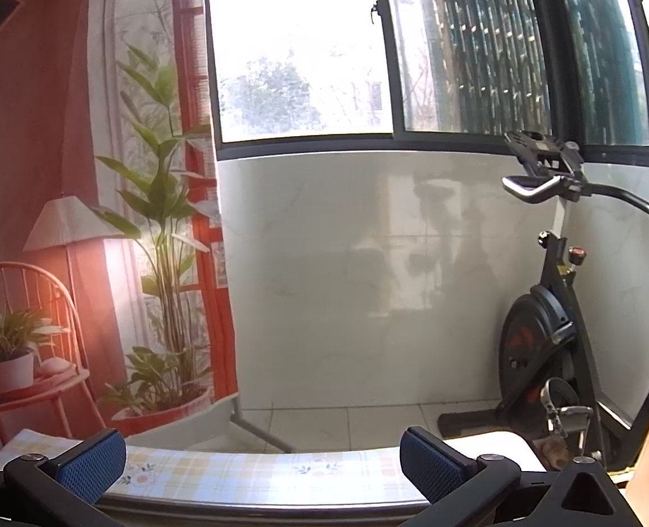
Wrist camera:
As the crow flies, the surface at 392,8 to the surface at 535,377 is 1.47 meters.
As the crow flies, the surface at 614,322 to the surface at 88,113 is 1.65 meters.
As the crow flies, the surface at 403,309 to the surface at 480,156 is 0.65 meters.
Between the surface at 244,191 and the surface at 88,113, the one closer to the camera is the surface at 88,113.
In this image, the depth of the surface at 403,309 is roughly 1.58 meters.
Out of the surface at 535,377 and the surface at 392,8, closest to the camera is the surface at 535,377.
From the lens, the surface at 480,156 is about 1.46 meters away.
